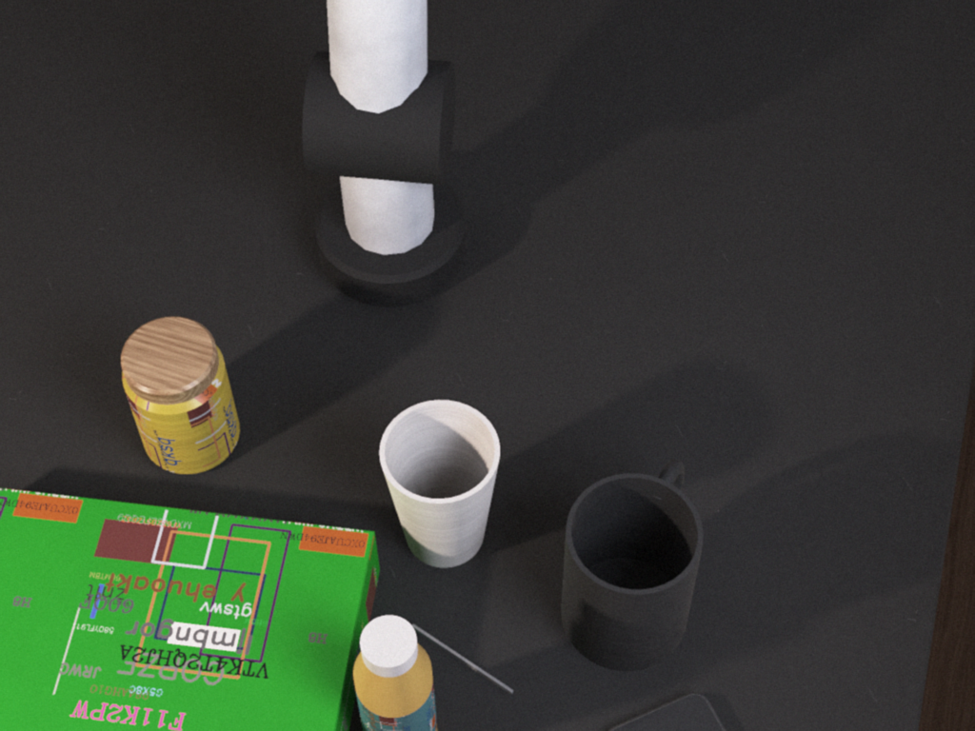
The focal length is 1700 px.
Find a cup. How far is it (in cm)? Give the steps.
Pixel: (441, 468)
Edge pixels: (393, 499), (497, 464)
Apparent size = √((497 − 393)² + (499 − 464)²) = 110 px
True size ≈ 6.6 cm
Depth = focal length × true size / apparent size = 1700 × 6.6 / 110 = 102.0 cm
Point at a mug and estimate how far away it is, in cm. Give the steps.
Pixel: (630, 553)
Edge pixels: (564, 559), (697, 567)
Apparent size = √((697 − 564)² + (567 − 559)²) = 133 px
True size ≈ 7.5 cm
Depth = focal length × true size / apparent size = 1700 × 7.5 / 133 = 95.9 cm
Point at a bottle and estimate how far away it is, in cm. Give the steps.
Pixel: (393, 679)
Edge pixels: (353, 678), (431, 671)
Apparent size = √((431 − 353)² + (678 − 671)²) = 78 px
True size ≈ 4.2 cm
Depth = focal length × true size / apparent size = 1700 × 4.2 / 78 = 91.5 cm
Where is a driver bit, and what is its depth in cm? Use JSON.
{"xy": [463, 659], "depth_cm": 102.9}
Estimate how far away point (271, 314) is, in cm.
117.7
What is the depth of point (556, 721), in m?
1.009
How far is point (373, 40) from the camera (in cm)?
101.7
